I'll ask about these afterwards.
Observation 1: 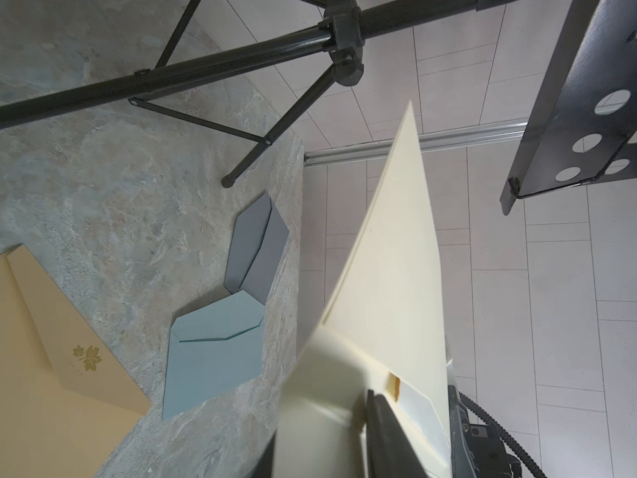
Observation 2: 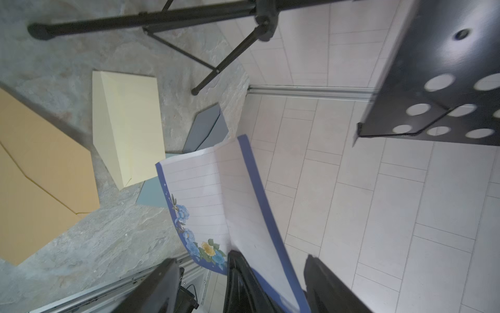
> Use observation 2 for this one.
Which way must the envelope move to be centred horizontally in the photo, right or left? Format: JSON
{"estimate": "right"}
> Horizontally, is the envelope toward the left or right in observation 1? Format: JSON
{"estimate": "left"}
